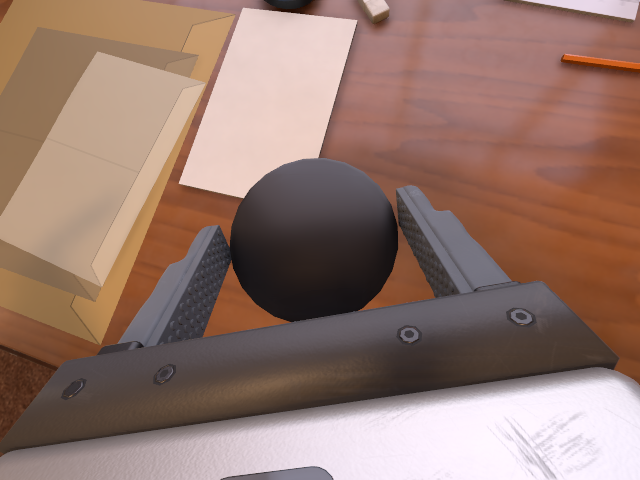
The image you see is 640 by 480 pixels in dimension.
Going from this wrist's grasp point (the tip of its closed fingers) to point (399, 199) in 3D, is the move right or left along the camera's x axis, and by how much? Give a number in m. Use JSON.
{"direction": "right", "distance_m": 0.041}

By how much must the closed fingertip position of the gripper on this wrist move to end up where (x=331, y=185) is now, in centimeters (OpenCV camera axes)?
(1.1, -1.9, -0.1)

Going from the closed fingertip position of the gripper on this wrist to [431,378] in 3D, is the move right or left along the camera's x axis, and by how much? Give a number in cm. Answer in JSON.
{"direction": "right", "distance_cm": 2.4}

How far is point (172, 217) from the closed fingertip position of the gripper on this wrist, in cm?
25.1

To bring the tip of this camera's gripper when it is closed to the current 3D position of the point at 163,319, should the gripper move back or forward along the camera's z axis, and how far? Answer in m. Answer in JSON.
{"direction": "back", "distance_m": 0.054}

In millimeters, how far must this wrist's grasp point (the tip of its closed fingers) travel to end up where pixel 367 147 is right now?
210

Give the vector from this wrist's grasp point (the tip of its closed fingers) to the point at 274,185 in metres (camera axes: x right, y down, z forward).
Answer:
(-0.018, -0.020, 0.003)

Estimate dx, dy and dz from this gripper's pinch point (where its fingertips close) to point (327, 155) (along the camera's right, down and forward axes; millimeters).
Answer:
(14, -86, 183)

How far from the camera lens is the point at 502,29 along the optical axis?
0.34 meters

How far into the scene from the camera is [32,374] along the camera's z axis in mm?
1138

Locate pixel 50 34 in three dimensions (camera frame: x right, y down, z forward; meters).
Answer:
(-0.379, -0.289, 0.424)

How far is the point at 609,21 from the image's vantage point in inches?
12.88

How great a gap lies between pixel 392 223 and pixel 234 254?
79 mm

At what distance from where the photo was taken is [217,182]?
0.34 meters

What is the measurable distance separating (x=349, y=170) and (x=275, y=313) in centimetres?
7.9

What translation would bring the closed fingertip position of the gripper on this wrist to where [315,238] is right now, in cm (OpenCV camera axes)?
(0.3, 0.7, -0.6)

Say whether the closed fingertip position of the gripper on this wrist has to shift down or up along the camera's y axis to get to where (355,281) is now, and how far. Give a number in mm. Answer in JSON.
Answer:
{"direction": "down", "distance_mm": 27}

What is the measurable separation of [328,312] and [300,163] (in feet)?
0.25

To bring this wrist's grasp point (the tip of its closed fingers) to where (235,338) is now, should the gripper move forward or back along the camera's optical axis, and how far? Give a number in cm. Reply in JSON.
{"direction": "back", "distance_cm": 8.6}

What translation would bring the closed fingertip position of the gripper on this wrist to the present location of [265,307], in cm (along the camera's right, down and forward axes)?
(-2.1, 4.0, -0.9)
